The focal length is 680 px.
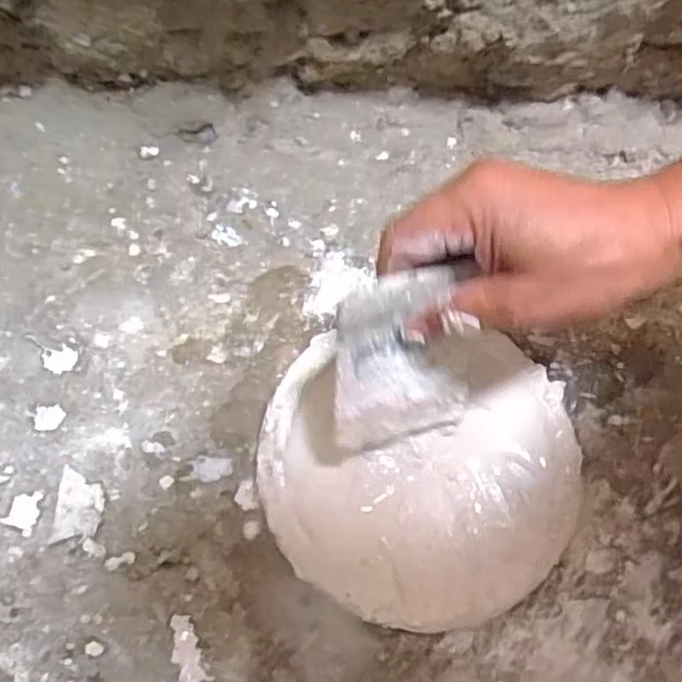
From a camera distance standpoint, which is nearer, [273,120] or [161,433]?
[161,433]

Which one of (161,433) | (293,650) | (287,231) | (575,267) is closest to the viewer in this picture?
(575,267)

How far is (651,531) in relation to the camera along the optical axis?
38.2cm

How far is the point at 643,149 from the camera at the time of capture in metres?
0.478

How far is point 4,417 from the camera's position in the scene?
0.397 m

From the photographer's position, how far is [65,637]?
0.348m

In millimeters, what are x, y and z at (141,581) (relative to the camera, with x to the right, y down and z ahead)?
(-107, 129, 362)

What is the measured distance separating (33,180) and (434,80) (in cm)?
27.8

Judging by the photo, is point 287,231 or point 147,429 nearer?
point 147,429

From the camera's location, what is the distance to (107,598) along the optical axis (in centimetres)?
35.7

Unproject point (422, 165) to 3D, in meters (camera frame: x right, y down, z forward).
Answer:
(0.057, -0.123, 0.475)

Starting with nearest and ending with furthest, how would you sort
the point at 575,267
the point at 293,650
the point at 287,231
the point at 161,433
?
the point at 575,267 < the point at 293,650 < the point at 161,433 < the point at 287,231

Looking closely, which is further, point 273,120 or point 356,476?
point 273,120

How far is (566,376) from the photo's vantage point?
16.45 inches

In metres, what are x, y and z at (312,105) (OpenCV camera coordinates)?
(-0.020, -0.164, 0.470)

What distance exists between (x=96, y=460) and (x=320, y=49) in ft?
0.943

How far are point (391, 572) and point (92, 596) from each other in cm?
15.9

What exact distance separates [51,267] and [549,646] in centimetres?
37.0

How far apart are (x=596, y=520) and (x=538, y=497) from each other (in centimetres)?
3.7

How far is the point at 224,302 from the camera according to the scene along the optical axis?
1.402ft

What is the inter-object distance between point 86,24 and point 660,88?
37.9 cm

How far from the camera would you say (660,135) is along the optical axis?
1.590 ft

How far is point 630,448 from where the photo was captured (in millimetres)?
401
